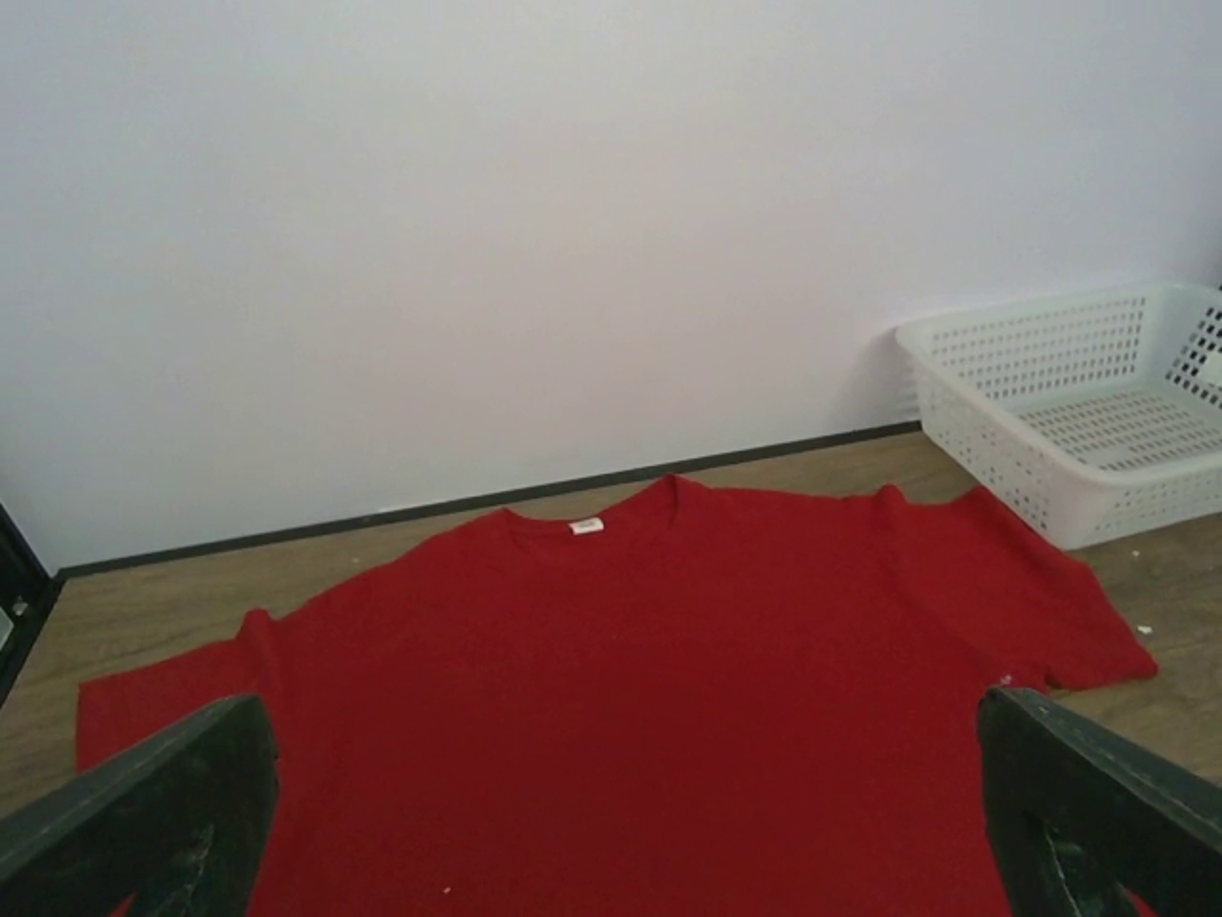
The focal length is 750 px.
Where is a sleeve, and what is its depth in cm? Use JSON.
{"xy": [1033, 610], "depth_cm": 54.2}
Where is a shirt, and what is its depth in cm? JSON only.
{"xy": [701, 705], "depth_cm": 48.8}
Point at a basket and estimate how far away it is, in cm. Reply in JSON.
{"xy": [1079, 402], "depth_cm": 76.9}
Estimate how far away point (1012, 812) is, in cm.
8.5
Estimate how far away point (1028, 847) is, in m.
0.083
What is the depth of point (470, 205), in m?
0.565
